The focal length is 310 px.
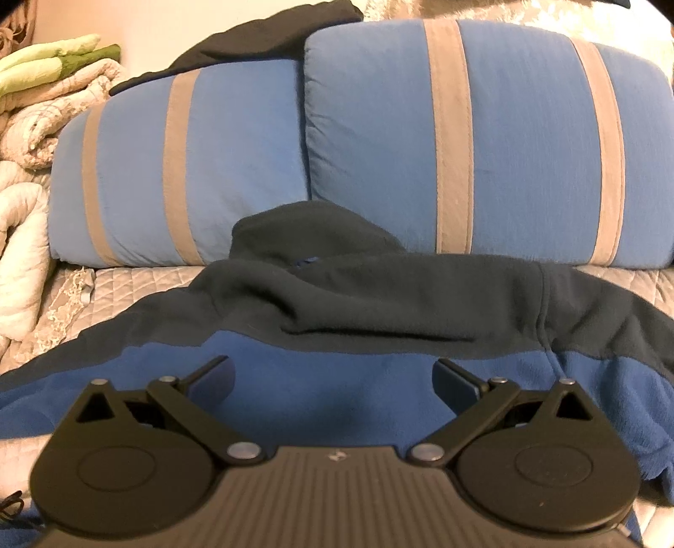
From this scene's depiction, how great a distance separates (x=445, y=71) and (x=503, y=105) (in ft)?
0.246

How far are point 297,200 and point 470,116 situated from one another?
235 mm

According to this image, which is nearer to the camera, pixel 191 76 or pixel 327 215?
pixel 327 215

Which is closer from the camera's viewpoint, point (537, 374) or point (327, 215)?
point (537, 374)

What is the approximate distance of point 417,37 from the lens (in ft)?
0.912

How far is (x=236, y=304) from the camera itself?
29.6cm

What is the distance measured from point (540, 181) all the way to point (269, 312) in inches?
12.80

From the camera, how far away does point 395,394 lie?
8.88 inches

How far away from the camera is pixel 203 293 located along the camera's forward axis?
0.331 metres

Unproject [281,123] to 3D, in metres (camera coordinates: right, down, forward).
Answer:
(-0.071, -0.212, 0.366)

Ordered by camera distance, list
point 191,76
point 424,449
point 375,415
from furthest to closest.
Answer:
point 191,76, point 375,415, point 424,449

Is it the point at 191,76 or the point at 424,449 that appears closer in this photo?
the point at 424,449

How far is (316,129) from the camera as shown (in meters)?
0.347

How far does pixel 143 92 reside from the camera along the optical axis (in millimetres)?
359

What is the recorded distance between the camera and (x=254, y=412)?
0.743ft

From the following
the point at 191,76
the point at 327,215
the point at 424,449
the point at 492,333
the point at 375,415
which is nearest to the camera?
the point at 424,449

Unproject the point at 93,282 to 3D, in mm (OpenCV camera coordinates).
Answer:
(-450, -8, 457)

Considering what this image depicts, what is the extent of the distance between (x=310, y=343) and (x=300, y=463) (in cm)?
21.6

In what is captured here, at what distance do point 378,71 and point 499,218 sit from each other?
21.9 cm

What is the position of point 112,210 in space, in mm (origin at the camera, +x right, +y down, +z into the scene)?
(-364, -124, 409)

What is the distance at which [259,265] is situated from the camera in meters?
0.294

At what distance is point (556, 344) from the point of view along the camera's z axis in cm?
23.2

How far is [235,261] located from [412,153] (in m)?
0.223
